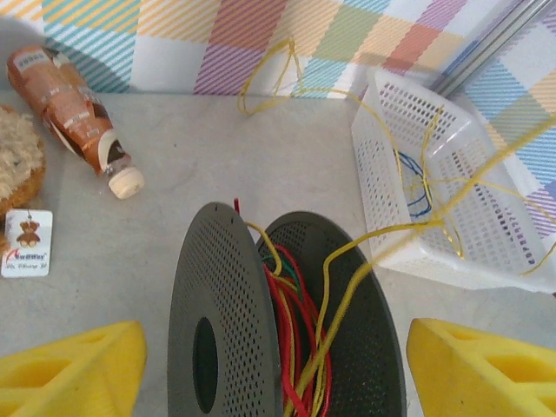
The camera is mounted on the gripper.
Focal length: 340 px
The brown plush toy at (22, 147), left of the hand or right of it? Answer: Pretty sure it's left.
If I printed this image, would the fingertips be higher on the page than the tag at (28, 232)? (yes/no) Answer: No.
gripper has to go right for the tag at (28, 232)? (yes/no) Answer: no
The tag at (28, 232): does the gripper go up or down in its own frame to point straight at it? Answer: You'd move down.
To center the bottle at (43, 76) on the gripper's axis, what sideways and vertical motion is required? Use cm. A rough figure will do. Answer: Go 22cm to the left and 5cm up.
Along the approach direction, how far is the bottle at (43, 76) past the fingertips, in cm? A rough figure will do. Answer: Something like 27cm.
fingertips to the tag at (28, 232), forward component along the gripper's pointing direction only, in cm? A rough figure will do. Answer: About 18cm.
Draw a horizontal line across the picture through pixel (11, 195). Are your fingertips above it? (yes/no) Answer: No.
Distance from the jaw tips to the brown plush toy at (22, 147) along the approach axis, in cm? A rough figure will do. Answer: 19cm in the pointing direction.
